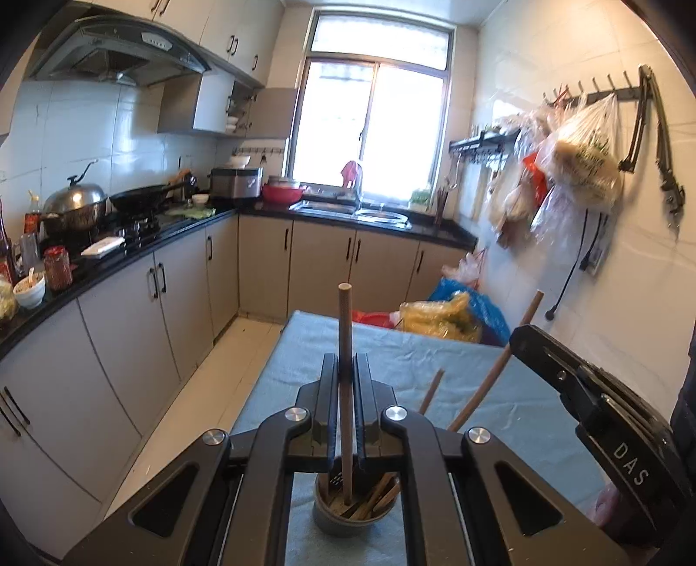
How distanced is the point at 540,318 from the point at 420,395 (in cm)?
62.5

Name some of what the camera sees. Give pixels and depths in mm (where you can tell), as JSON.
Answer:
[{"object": "upright wooden chopstick", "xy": [345, 331], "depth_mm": 109}, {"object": "grey utensil cup", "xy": [350, 524]}, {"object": "black counter", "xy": [131, 257], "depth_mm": 685}]

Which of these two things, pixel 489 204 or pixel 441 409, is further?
pixel 489 204

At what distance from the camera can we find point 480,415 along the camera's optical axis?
422mm

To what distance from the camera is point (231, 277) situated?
61.88 inches

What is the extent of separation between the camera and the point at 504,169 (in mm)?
1017

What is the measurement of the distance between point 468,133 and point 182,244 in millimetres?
1990

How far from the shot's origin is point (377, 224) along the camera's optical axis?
1464mm

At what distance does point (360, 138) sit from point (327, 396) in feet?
6.90

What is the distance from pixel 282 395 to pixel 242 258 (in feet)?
4.50

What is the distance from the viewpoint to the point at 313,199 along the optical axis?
6.266 feet

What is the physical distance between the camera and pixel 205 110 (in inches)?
43.83

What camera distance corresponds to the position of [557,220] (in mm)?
607

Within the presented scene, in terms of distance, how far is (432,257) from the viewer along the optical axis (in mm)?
1487

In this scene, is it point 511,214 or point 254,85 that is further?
point 254,85

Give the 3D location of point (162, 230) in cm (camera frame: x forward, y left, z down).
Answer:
(90.9, 77.2, -25.8)

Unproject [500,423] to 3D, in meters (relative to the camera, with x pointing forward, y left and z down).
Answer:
(0.405, -0.296, 0.253)

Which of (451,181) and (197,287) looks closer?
(197,287)
